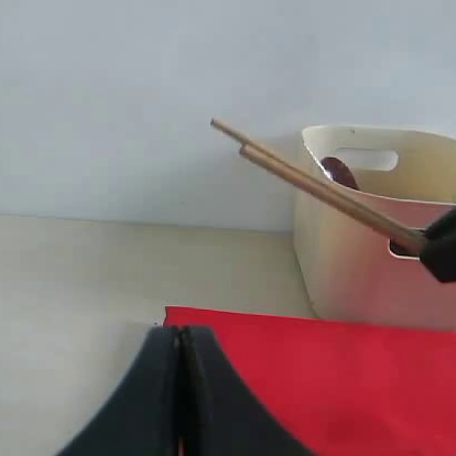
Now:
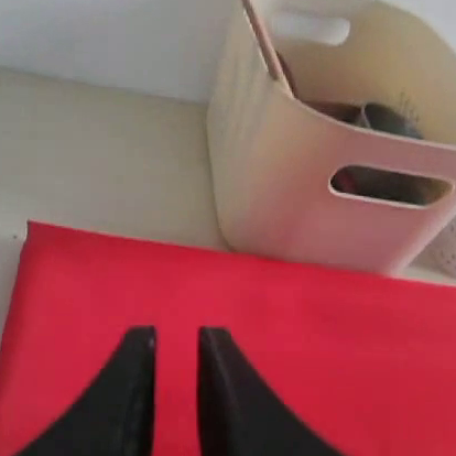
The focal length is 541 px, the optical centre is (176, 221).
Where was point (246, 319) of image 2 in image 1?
[341, 365]
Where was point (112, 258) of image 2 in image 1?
[227, 328]
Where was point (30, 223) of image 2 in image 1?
[167, 307]
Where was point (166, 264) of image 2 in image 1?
[270, 331]
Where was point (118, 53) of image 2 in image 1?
[216, 199]
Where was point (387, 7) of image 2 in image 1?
[423, 136]
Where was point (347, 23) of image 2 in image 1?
[394, 153]
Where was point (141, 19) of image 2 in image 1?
[231, 171]
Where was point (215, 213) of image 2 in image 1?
[307, 301]
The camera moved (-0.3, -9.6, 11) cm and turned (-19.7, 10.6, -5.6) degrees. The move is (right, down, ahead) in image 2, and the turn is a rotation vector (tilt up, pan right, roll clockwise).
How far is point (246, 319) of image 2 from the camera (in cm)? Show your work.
Match in image 1: (341, 365)
Lens distortion: small
Corrected for the turn = (341, 365) rotated by (19.7, -10.6, 5.6) degrees = (227, 183)
Parallax in y = 183 - 319 = -136 px
Pixels from centre = 183 - 221 = -38 px
Depth = (focal length * move down - pixels from centre * move ahead) / parallax = (541 * (-9.6) - (-38) * 11) / (-136) = (-5193.6 - (-418)) / (-136) = -4775.6 / (-136) = 35.1 cm
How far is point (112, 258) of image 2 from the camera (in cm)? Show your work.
Match in image 1: (227, 328)
Lens distortion: small
Corrected for the turn = (227, 328) rotated by (19.7, -10.6, 5.6) degrees = (124, 139)
Parallax in y = 139 - 258 = -119 px
Pixels from centre = 139 - 221 = -82 px
Depth = (focal length * move down - pixels from centre * move ahead) / parallax = (541 * (-9.6) - (-82) * 11) / (-119) = (-5193.6 - (-902)) / (-119) = -4291.6 / (-119) = 36.1 cm
